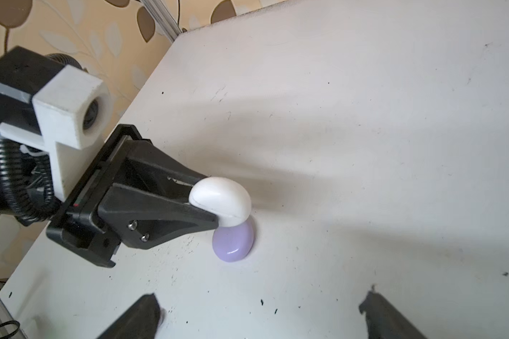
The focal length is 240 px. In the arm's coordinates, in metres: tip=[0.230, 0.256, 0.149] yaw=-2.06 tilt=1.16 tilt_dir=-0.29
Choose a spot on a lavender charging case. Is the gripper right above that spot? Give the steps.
Lavender charging case: pixel (231, 242)
Where the gripper would land: (331, 337)
Offset right in the picture ≈ -0.086 m
Offset up in the picture ≈ 0.083 m
Picture right, in the arm's axes = (cos(yaw), sin(yaw)) = (cos(-2.06), sin(-2.06)) = (-0.470, -0.883)
Picture up, in the arm's axes = (-sin(yaw), cos(yaw)) = (0.883, -0.470)
Move = offset right × picture right + offset up × picture up = -0.086 × (-0.470, -0.883) + 0.083 × (0.883, -0.470) = (0.114, 0.037) m
Goal = tip + move = (0.230, 0.256) + (0.114, 0.037) = (0.344, 0.293) m
Length of the move = √(0.114² + 0.037²) = 0.120 m
Lined up (within 0.02 m)? 0.120 ≥ 0.02, so no
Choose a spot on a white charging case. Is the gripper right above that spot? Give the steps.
White charging case: pixel (219, 197)
Where the gripper would land: (331, 337)
Offset right in the picture ≈ -0.046 m
Offset up in the picture ≈ 0.078 m
Picture right, in the arm's axes = (cos(yaw), sin(yaw)) = (cos(-2.06), sin(-2.06)) = (-0.470, -0.883)
Picture up, in the arm's axes = (-sin(yaw), cos(yaw)) = (0.883, -0.470)
Move = offset right × picture right + offset up × picture up = -0.046 × (-0.470, -0.883) + 0.078 × (0.883, -0.470) = (0.090, 0.004) m
Goal = tip + move = (0.230, 0.256) + (0.090, 0.004) = (0.320, 0.260) m
Length of the move = √(0.090² + 0.004²) = 0.090 m
Lined up (within 0.02 m)? 0.090 ≥ 0.02, so no
